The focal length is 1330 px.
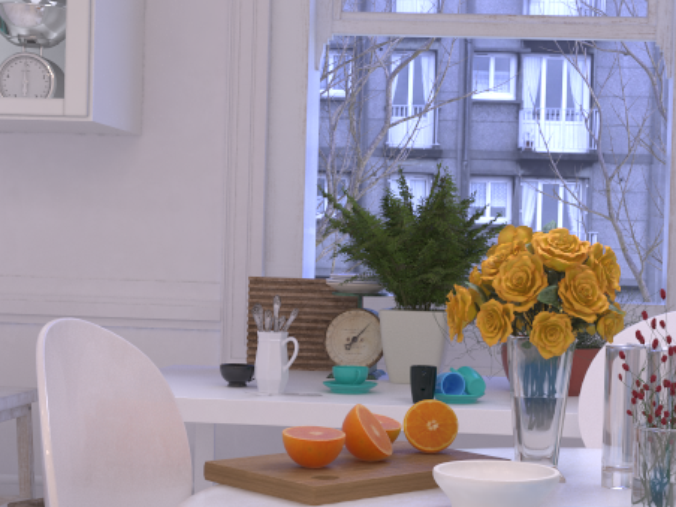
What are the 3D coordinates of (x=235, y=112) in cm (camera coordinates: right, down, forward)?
(-28, -39, 376)

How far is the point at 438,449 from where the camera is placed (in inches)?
70.9

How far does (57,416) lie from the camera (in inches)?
57.6

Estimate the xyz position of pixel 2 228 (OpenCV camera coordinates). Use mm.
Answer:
(-946, -70, 3886)

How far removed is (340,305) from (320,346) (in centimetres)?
11

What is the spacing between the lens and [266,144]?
12.4 feet

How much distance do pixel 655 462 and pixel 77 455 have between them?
0.66m

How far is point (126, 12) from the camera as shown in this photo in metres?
3.67

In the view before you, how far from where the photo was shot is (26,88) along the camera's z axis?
11.3 feet

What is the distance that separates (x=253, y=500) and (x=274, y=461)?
15 cm

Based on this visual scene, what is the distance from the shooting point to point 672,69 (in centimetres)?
366

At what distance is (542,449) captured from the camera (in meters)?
1.74

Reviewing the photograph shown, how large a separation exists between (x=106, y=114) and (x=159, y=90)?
0.30 meters

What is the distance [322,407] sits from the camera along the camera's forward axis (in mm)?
2693

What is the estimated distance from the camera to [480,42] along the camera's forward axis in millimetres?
6985

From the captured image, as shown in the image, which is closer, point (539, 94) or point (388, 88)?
point (388, 88)

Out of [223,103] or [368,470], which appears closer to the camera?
[368,470]

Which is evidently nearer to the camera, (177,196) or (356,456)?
(356,456)

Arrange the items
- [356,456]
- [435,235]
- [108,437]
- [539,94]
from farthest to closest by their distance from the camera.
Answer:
1. [539,94]
2. [435,235]
3. [356,456]
4. [108,437]

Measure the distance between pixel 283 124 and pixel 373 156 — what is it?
332 cm

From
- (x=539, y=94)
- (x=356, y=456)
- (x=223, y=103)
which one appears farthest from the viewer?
(x=539, y=94)

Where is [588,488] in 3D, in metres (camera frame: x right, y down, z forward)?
(0.32, 0.31, 1.69)

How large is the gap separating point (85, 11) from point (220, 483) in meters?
2.01
